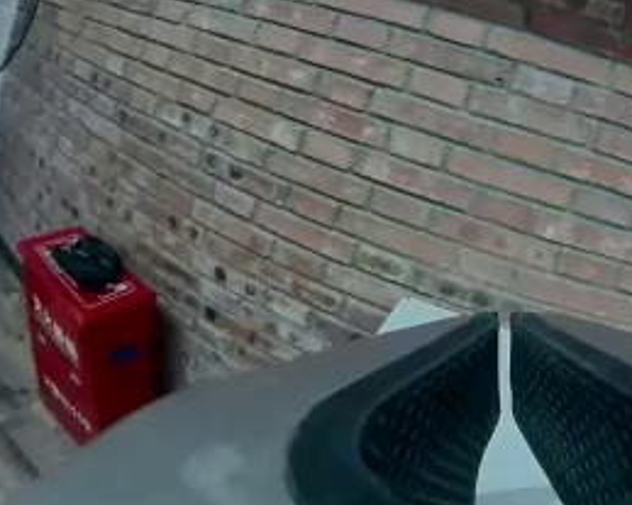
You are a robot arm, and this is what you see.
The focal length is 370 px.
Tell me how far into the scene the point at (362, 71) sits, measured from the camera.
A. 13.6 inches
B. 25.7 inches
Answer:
B. 25.7 inches
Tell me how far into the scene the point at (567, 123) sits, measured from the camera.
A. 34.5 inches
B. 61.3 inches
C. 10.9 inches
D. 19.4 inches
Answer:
D. 19.4 inches
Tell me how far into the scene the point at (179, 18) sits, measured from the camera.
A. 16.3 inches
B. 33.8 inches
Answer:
B. 33.8 inches
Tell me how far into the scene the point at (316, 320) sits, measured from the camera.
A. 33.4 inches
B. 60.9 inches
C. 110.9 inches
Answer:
A. 33.4 inches
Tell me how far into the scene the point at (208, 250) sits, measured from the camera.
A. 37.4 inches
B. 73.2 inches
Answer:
A. 37.4 inches
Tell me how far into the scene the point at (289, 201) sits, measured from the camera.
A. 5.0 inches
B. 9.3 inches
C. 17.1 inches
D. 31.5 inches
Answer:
D. 31.5 inches
